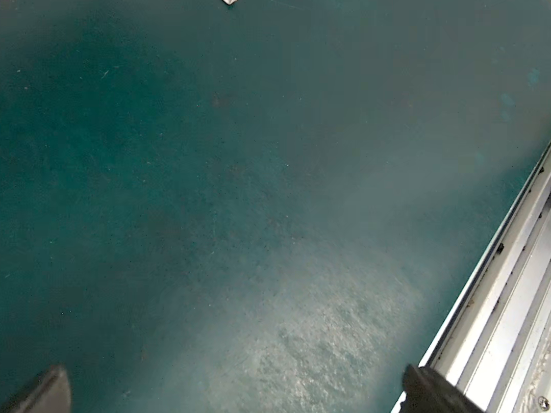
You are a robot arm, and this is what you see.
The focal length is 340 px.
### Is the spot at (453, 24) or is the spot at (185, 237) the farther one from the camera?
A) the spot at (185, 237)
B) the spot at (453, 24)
B

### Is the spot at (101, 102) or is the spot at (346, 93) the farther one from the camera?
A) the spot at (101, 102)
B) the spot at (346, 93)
B

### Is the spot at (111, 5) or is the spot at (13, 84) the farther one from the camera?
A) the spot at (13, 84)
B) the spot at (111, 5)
B

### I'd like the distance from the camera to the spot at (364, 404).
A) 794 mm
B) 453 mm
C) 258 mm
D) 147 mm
C

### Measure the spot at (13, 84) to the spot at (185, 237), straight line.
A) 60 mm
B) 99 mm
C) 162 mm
C

